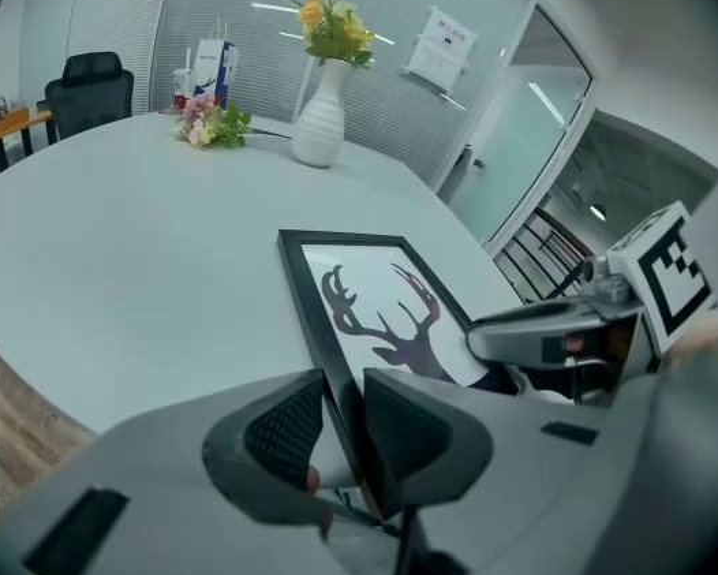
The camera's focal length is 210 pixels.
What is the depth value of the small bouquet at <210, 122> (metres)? 0.243 metres
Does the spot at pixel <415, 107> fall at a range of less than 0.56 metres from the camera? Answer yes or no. No
